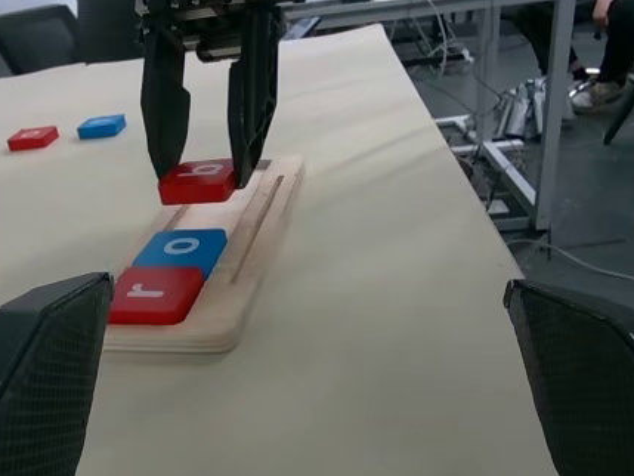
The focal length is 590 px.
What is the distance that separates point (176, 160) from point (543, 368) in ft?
0.634

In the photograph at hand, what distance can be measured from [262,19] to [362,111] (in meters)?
0.181

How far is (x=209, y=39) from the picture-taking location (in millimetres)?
256

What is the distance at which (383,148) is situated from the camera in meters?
0.327

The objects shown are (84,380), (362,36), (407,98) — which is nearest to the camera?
(84,380)

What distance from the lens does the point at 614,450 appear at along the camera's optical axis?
2.92 inches

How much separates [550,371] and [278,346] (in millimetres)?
106

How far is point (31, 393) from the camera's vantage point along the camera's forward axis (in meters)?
0.064

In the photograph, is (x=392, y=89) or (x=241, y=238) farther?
(x=392, y=89)

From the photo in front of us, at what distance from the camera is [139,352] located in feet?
0.606

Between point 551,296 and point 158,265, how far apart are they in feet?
0.502

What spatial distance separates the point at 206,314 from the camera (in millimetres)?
188

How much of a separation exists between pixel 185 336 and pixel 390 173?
0.149 meters

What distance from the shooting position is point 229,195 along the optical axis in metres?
0.240

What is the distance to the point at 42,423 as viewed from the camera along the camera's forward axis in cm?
6.7

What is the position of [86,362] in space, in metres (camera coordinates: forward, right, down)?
(0.086, -0.036, 0.019)

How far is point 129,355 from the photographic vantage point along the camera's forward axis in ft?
0.606

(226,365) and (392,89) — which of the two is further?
(392,89)

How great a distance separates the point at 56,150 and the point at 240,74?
0.234 metres

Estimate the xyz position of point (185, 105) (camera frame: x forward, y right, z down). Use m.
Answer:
(0.255, -0.059, -0.059)

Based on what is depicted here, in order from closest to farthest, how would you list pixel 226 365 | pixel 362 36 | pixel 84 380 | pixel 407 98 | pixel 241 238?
1. pixel 84 380
2. pixel 226 365
3. pixel 241 238
4. pixel 407 98
5. pixel 362 36

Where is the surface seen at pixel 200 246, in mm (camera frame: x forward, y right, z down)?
(222, -46, 3)

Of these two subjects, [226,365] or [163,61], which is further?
[163,61]
